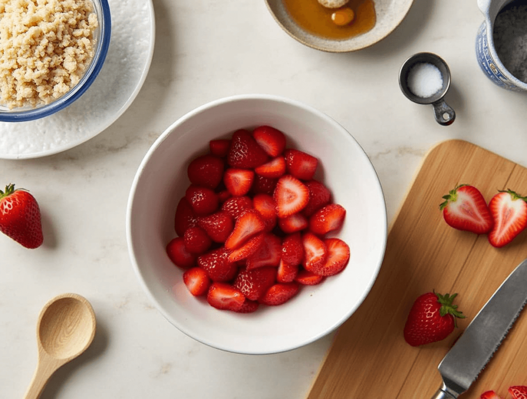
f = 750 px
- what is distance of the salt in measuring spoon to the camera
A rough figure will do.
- 50 cm
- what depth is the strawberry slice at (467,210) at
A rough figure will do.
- 49 cm
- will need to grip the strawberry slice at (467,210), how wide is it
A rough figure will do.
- 3 cm
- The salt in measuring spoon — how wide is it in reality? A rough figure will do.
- 3 cm
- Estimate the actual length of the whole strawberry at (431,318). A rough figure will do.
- 4 cm
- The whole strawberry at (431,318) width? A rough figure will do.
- 3 cm
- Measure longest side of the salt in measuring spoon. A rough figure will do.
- 5 cm
